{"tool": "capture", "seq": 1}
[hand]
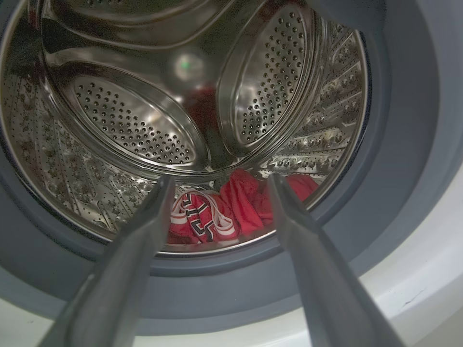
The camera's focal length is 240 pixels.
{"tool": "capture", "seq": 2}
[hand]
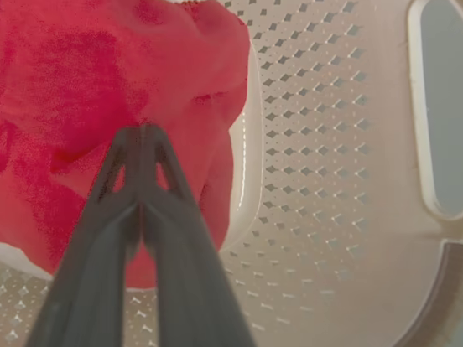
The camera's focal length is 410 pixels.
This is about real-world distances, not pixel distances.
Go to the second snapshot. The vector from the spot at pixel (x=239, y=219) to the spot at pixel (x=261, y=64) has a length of 11.3 centimeters.
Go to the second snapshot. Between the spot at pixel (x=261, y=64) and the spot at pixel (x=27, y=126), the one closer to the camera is the spot at pixel (x=27, y=126).
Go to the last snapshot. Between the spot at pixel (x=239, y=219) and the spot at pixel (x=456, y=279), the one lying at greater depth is the spot at pixel (x=239, y=219).
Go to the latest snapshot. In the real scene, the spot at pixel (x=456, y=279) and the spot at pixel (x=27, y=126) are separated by 17.0 centimeters, point to point.
